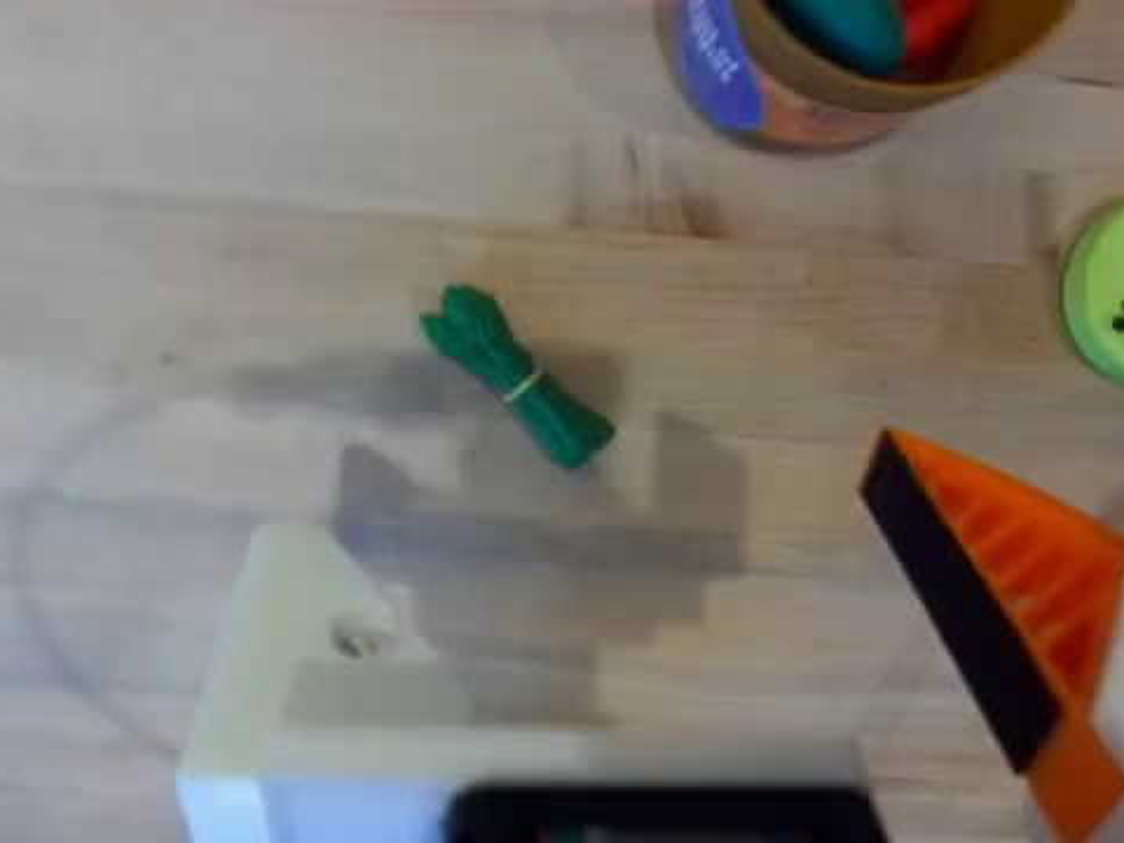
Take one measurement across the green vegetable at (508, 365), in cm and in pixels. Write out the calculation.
Real span ≈ 9.5 cm
Edges: (441, 301), (599, 451)
Span in pixels = sqrt((599 - 441)^2 + (451 - 301)^2) = 218 px
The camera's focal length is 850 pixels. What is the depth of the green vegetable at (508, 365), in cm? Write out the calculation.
Distance from the camera = focal length * real span / span in pixels = 850 * 9.5 / 218 = 37.0 cm
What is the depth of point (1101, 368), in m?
0.407
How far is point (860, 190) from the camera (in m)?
0.403
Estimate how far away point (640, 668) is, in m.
0.397
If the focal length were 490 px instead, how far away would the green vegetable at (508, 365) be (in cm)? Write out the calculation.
Distance from the camera = focal length * real span / span in pixels = 490 * 9.5 / 218 = 21.4 cm
